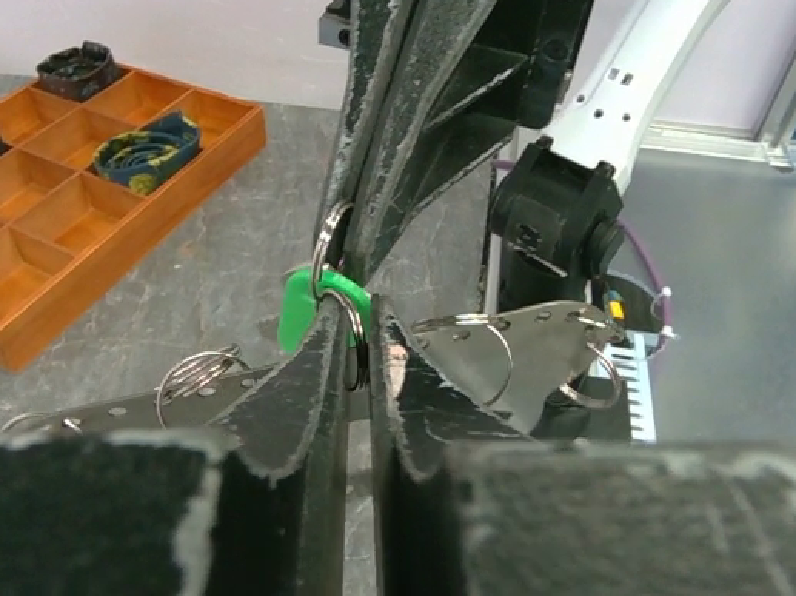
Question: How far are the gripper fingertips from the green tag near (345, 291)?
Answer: 10 millimeters

